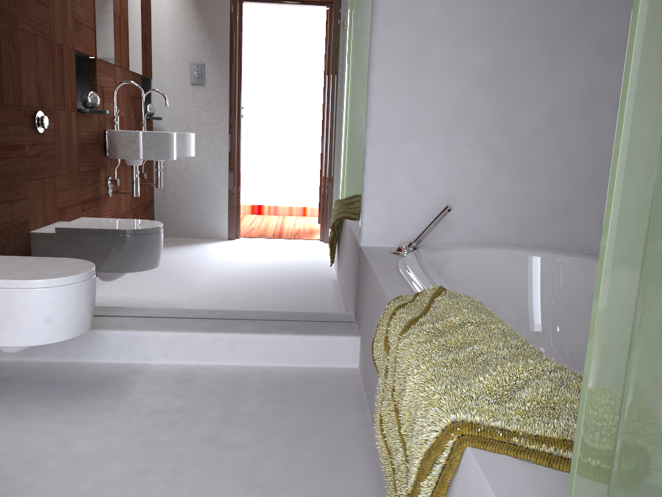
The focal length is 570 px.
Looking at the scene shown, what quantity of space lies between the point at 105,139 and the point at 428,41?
4.25ft

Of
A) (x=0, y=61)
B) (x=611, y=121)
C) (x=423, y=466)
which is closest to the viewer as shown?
(x=423, y=466)

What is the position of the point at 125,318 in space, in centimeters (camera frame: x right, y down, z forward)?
(-83, 28, 233)

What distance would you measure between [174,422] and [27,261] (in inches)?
28.4

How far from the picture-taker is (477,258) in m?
2.21

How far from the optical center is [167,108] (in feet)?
7.16

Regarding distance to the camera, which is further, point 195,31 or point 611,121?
point 611,121

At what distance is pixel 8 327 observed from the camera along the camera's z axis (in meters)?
1.68

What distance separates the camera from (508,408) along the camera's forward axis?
2.88ft

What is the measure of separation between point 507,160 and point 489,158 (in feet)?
0.25

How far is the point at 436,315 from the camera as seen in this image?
51.3 inches

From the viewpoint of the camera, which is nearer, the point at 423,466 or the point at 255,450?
the point at 423,466

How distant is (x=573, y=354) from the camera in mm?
2085

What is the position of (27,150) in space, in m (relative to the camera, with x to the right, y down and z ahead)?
(-1.16, -0.37, 2.19)

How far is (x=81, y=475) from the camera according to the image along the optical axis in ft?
4.83

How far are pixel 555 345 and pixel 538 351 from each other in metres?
1.20

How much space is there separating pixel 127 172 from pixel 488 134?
4.67 ft

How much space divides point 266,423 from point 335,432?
0.22m

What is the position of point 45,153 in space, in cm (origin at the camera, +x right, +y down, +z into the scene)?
(-109, -36, 219)

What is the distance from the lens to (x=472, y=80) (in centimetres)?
224

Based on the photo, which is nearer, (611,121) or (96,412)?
(96,412)

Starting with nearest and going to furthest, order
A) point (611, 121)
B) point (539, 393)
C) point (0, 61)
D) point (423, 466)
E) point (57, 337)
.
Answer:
1. point (539, 393)
2. point (423, 466)
3. point (57, 337)
4. point (0, 61)
5. point (611, 121)

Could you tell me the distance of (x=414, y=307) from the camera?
4.62 ft
